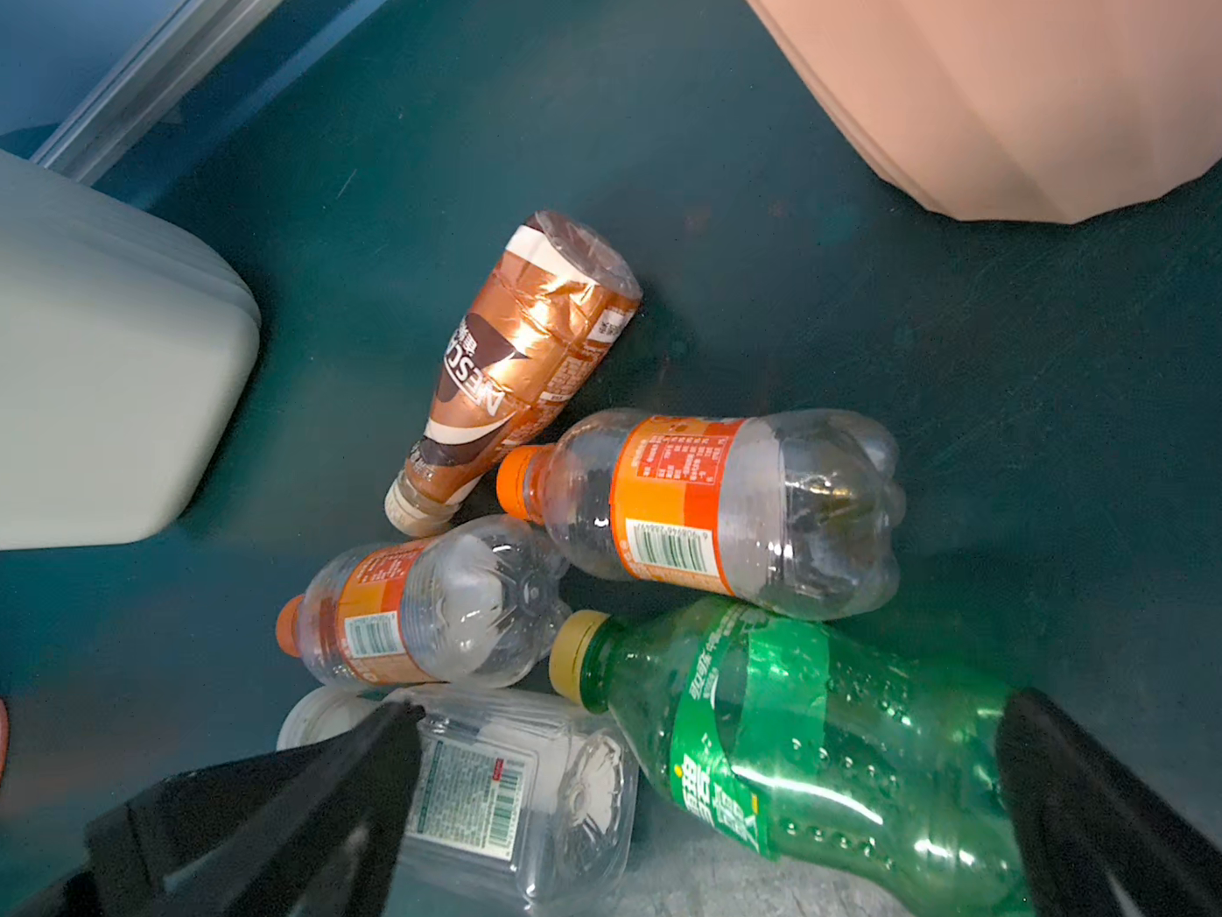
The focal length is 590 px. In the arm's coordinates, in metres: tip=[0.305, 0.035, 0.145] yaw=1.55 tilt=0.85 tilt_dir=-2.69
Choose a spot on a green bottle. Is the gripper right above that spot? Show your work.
Green bottle: at (820, 746)
Going straight down, the gripper lands at: (812, 664)
Gap right in the picture ≈ 0.002 m
Gap up in the picture ≈ -0.018 m
Picture right, in the arm's axes = (cos(yaw), sin(yaw)) = (cos(1.55), sin(1.55)) = (0.021, 1.000)
Picture up, in the arm's axes = (-sin(yaw), cos(yaw)) = (-1.000, 0.021)
Move = gap right × picture right + gap up × picture up = 0.002 × (0.021, 1.000) + (-0.018) × (-1.000, 0.021) = (0.018, 0.002) m
Goal = tip + move = (0.305, 0.035) + (0.018, 0.002) = (0.323, 0.037) m
Distance to move = √(0.018² + 0.002²) = 0.018 m
Lined up (within 0.02 m)? 0.018 < 0.02, so yes
